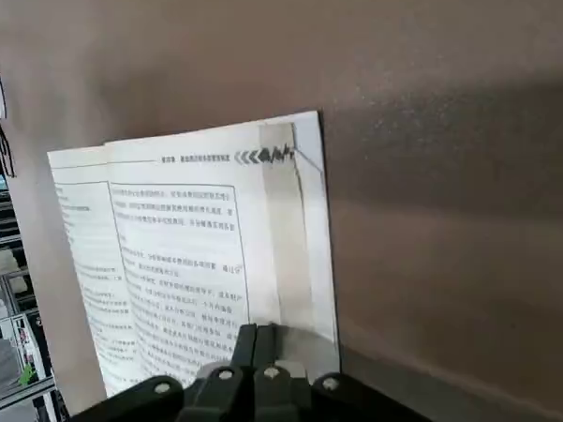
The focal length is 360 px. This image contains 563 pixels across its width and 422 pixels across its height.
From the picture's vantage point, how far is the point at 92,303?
0.28 m

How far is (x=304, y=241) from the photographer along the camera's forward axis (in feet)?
0.44

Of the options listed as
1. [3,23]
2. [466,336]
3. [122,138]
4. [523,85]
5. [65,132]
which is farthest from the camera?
[3,23]

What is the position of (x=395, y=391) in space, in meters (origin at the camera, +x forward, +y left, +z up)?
(0.119, -0.038, -0.060)

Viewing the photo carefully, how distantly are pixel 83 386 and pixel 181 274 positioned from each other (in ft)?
2.35

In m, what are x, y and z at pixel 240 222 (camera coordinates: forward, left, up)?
(0.154, 0.018, -0.005)

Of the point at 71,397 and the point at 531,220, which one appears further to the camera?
the point at 71,397

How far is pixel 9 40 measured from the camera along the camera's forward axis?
0.57 m

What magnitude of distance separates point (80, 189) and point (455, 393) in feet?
0.83

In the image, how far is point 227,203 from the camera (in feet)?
0.52

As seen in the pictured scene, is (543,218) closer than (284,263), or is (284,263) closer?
(543,218)

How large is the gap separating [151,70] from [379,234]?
0.553 feet

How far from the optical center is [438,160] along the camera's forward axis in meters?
0.09

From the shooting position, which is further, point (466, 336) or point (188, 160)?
point (188, 160)

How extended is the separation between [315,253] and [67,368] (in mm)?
1006

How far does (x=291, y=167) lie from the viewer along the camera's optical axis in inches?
5.18

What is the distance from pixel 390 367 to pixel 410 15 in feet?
0.34

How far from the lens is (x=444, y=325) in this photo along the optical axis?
10.2 cm

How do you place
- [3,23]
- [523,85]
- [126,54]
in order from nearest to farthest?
1. [523,85]
2. [126,54]
3. [3,23]

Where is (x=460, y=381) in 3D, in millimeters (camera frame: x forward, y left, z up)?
(101, -50, -48)

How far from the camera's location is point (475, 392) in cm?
9.8

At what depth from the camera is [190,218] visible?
0.578 feet

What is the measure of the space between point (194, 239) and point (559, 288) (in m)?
0.14
